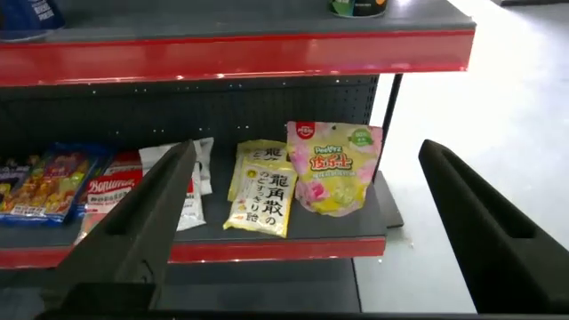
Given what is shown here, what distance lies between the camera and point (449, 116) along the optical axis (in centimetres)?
161.3

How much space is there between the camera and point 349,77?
675mm

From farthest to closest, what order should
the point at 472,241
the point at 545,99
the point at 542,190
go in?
the point at 545,99 > the point at 542,190 > the point at 472,241

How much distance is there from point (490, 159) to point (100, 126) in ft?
5.32

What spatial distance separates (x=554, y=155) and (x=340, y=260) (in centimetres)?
128.4

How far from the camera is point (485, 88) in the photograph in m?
1.76

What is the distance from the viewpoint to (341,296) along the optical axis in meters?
0.90

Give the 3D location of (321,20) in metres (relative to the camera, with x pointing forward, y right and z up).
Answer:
(0.296, 0.037, 0.144)

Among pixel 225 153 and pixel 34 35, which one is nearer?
pixel 34 35

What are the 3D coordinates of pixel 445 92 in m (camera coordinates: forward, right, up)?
(1.747, 0.960, 0.418)

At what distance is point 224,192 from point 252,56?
0.44 m

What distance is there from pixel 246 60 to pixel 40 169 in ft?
2.28

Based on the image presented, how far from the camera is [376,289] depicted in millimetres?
977

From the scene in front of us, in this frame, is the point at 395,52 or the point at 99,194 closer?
the point at 395,52

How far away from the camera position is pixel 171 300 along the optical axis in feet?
2.97

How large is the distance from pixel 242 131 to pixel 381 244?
431mm

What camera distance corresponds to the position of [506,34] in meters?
2.19

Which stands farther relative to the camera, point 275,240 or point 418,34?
point 275,240

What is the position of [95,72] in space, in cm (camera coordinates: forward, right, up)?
(29.2, -19.2, 9.0)

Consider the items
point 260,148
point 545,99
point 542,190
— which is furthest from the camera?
point 545,99

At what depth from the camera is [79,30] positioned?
0.959ft

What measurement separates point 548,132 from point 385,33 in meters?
1.79

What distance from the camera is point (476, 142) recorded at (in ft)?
4.88
